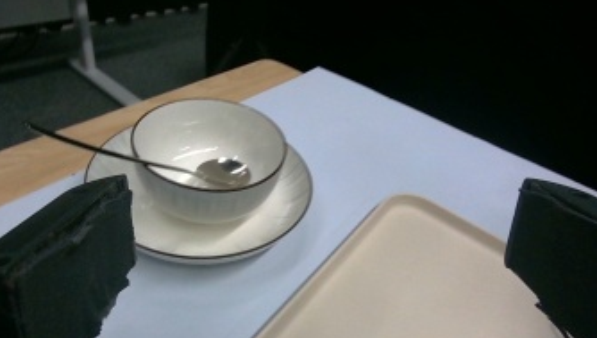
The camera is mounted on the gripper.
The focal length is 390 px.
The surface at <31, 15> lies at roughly 142.1 centimeters from the camera.
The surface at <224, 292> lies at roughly 27.1 centimeters from the camera.
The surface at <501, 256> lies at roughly 34.6 centimeters from the camera.
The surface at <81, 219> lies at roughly 7.1 centimeters from the camera.
